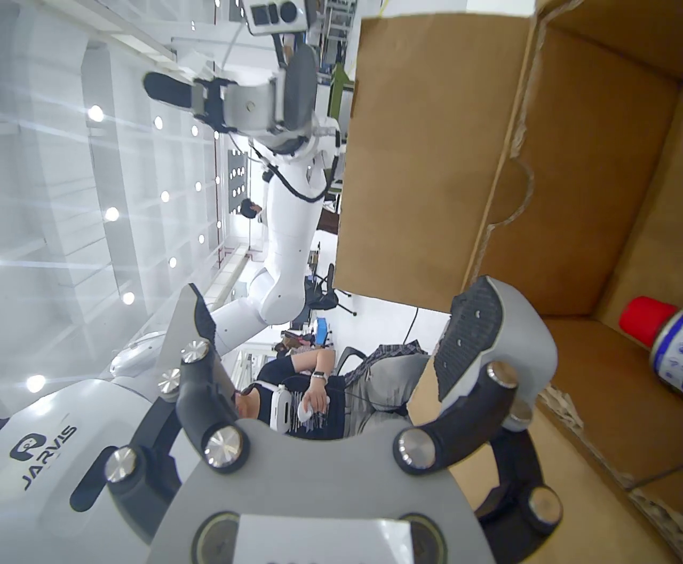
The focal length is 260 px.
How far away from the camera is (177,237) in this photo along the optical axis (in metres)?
5.465

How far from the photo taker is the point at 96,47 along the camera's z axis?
3.393 meters

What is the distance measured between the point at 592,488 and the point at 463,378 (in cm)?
11.2

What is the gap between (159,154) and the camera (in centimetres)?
480.8

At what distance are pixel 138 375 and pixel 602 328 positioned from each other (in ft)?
2.112

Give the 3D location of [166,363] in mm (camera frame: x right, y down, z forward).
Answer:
(-58, 31, 83)

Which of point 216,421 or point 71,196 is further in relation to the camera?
point 71,196

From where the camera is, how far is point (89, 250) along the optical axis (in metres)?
3.806

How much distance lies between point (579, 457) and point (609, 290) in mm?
199

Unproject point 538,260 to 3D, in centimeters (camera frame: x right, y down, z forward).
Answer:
(17.5, -0.8, 21.3)

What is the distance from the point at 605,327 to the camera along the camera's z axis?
8.87 inches

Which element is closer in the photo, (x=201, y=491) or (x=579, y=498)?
(x=201, y=491)

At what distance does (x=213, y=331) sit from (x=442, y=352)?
0.297 feet

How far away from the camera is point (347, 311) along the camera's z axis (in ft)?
12.140

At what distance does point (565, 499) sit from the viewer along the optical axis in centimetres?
11.3

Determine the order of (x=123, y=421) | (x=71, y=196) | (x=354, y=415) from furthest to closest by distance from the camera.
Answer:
(x=71, y=196), (x=354, y=415), (x=123, y=421)

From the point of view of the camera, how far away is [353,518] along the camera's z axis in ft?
0.152

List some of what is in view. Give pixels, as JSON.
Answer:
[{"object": "red cap", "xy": [645, 320]}]
